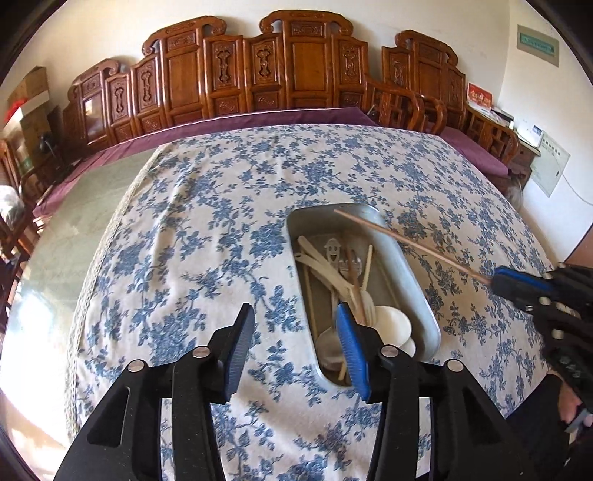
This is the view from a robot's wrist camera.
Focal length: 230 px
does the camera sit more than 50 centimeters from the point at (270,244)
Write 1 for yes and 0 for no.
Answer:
0
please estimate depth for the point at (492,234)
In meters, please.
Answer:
About 0.333 meters.
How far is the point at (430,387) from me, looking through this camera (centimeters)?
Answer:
About 6.1 centimeters.
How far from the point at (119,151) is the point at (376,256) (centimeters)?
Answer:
About 136.4 centimeters.
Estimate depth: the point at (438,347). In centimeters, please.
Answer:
About 16.5 centimeters.
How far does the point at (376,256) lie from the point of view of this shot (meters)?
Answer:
About 0.297 meters.
